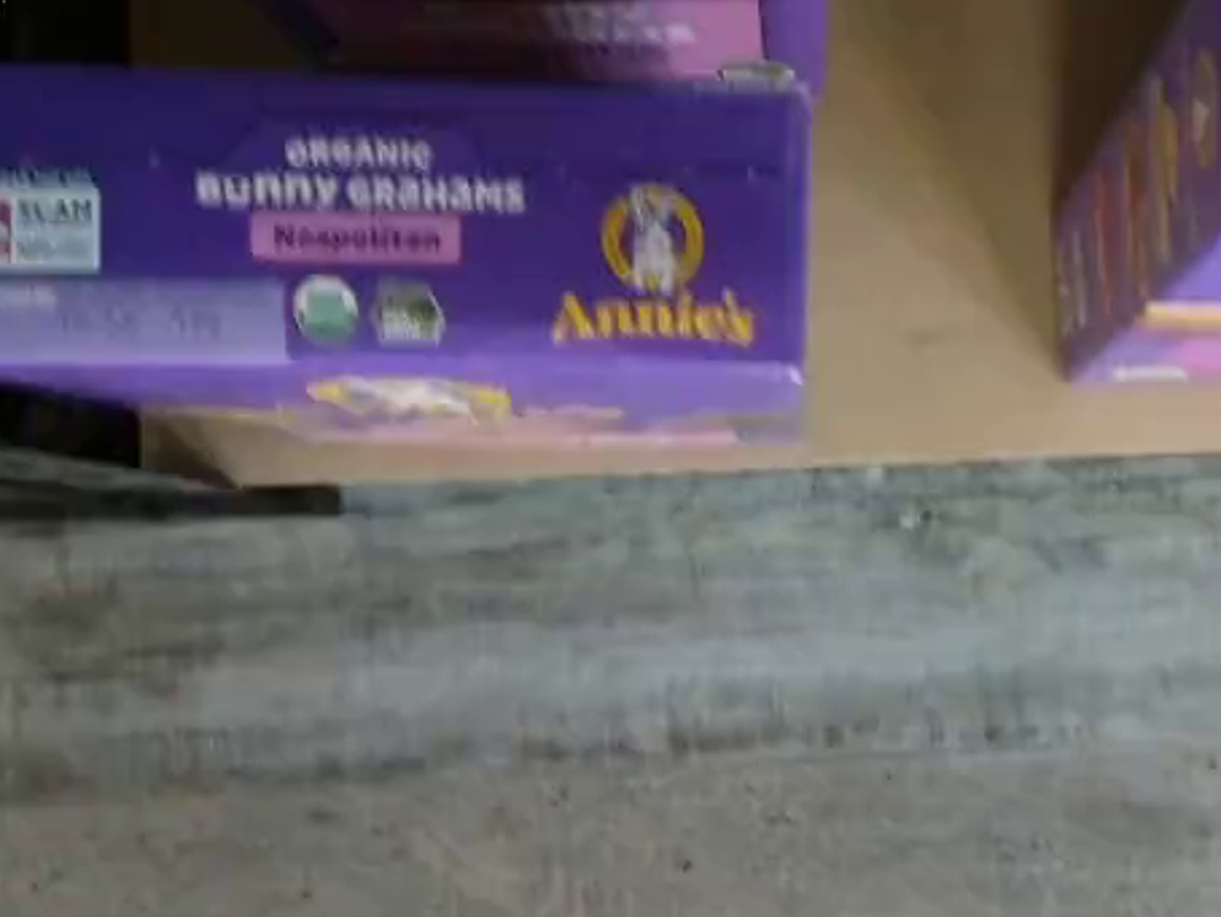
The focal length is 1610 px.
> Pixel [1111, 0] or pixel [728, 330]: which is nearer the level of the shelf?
pixel [1111, 0]
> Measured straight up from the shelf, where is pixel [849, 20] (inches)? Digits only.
0.0
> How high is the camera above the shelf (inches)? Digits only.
17.8
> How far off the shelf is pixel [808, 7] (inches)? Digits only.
3.0
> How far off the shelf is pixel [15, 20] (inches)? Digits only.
2.1
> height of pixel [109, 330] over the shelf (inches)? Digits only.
7.9
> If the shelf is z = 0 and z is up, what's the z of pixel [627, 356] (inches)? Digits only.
7.9
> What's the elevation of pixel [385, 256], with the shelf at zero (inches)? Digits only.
8.0
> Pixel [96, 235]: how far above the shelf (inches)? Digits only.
8.0
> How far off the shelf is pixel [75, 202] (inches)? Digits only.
8.0
